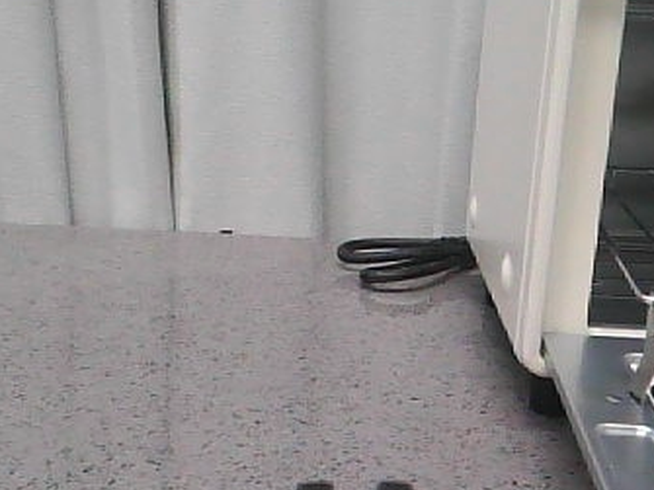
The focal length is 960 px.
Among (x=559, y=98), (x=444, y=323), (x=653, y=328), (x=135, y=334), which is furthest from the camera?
(x=444, y=323)

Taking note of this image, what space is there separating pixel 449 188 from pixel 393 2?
13.2 centimetres

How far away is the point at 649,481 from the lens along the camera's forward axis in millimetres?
279

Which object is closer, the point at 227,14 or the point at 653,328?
the point at 653,328

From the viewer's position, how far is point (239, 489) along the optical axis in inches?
13.58

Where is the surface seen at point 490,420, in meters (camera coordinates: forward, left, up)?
(0.402, -0.069, -0.074)

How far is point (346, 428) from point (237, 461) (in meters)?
0.052

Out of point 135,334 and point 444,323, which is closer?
point 135,334

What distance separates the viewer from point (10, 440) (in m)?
0.376

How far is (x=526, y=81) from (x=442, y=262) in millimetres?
218

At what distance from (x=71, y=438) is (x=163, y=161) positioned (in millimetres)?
325

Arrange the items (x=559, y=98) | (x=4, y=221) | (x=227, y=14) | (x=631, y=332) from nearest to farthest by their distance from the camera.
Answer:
(x=559, y=98), (x=631, y=332), (x=227, y=14), (x=4, y=221)

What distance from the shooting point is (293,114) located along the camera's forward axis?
2.177 feet

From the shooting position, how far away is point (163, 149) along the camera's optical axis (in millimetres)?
674

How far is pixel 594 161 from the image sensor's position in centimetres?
36.0

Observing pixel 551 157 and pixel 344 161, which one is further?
pixel 344 161

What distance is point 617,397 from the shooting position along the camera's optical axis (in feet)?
1.093

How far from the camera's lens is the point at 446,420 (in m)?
0.401

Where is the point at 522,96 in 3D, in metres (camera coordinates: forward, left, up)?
(0.400, -0.081, 0.061)

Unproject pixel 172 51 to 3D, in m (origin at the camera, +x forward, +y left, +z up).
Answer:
(0.655, 0.103, 0.129)

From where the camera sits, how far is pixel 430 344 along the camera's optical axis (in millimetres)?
487

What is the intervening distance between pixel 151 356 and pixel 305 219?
0.794ft

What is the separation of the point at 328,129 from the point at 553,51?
0.339 meters
